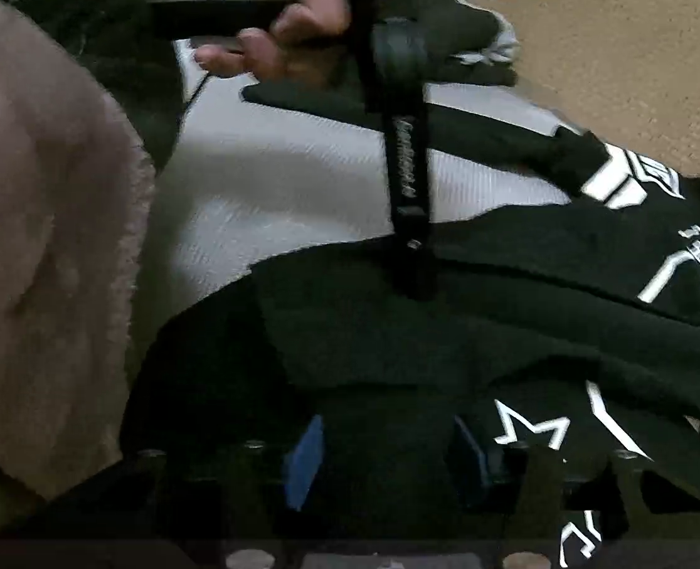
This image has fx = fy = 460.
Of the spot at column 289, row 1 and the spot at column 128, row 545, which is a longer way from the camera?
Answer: the spot at column 289, row 1
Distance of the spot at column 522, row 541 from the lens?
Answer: 5.4 cm
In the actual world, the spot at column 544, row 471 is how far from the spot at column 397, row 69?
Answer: 15.9 cm
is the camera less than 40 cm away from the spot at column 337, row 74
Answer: yes
